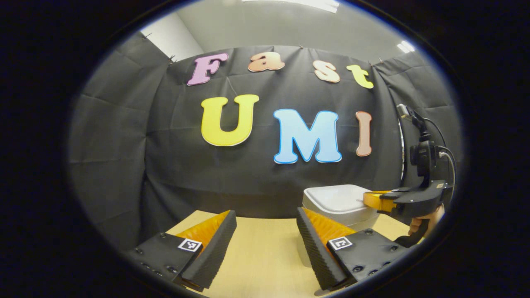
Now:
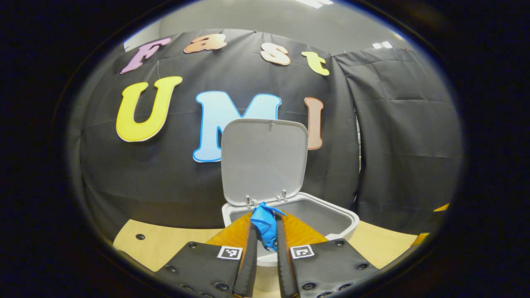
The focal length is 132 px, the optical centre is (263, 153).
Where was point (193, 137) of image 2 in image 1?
[273, 144]
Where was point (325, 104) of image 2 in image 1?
[373, 115]
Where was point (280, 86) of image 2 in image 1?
[335, 102]
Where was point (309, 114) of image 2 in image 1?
[360, 126]
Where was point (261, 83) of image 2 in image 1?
[320, 101]
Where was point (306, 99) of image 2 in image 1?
[357, 113]
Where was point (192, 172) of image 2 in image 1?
[270, 171]
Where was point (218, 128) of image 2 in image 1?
[293, 138]
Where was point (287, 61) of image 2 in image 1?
[337, 78]
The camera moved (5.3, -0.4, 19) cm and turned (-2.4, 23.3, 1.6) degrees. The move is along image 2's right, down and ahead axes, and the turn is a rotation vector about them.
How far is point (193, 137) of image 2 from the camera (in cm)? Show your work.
Same point in image 1: (273, 144)
Lens distortion: too large to triangulate
Depth: about 48.2 cm
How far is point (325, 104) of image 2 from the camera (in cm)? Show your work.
Same point in image 1: (373, 115)
Lens distortion: too large to triangulate
Depth: about 73.9 cm
